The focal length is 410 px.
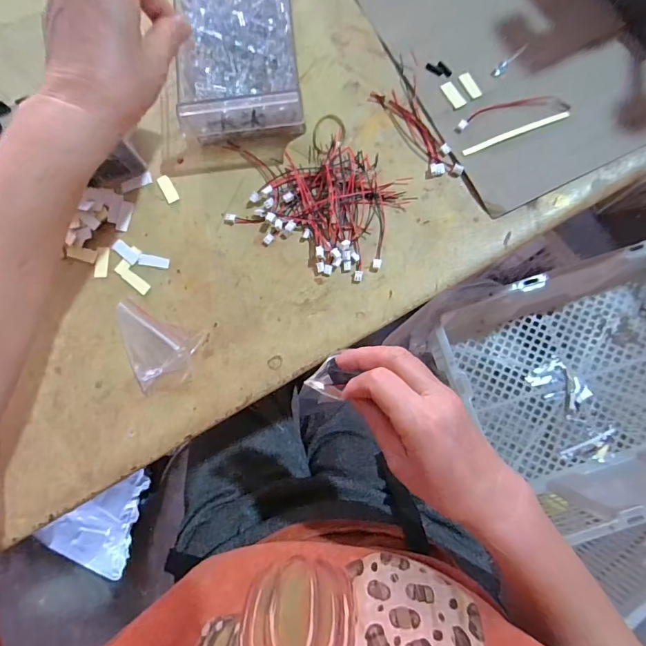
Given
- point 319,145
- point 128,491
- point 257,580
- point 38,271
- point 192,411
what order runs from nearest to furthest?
point 38,271
point 257,580
point 192,411
point 319,145
point 128,491

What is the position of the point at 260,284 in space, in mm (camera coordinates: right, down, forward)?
(-55, -34, 356)

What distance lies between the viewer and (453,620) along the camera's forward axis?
27.0cm

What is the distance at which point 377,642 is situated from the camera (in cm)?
25.6

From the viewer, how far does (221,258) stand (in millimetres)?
361

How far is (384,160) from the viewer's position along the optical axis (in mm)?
372

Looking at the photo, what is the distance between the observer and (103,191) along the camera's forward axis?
37.3 cm

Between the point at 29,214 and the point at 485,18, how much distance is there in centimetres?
42.9

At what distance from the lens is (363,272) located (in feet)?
1.154

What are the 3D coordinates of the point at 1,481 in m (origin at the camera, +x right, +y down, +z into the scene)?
(-0.272, 0.134, 0.343)

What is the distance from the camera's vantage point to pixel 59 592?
3.614ft

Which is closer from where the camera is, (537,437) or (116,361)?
(116,361)

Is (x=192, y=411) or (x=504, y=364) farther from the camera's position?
(x=504, y=364)

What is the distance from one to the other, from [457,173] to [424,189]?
32 millimetres

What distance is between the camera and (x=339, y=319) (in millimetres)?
346

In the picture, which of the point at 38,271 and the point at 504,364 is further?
the point at 504,364

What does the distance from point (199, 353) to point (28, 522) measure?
196 mm

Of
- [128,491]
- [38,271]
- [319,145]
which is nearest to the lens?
[38,271]

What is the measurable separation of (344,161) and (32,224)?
9.61 inches

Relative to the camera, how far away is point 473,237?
353 mm

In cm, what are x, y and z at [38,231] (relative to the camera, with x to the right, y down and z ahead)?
(-16.7, -5.4, 23.8)

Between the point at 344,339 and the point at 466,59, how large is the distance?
0.951ft

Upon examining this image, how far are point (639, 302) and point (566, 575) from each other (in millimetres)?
704
